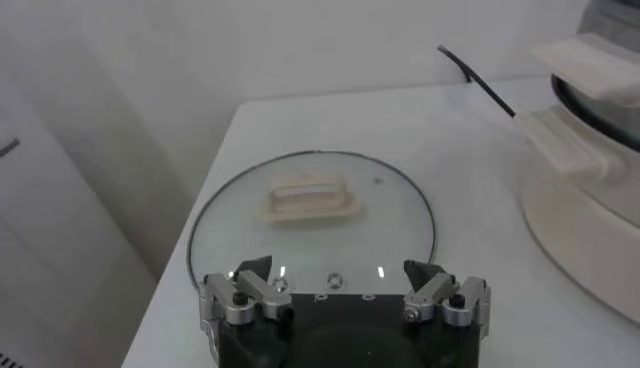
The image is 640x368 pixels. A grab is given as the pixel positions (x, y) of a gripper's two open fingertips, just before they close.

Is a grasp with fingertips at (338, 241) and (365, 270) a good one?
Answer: No

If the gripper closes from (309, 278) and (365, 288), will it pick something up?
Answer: No

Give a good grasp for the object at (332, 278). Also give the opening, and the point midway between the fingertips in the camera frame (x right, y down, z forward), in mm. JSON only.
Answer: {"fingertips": [[322, 267], [351, 300]], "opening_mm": 45, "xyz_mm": [14, 92, 311]}

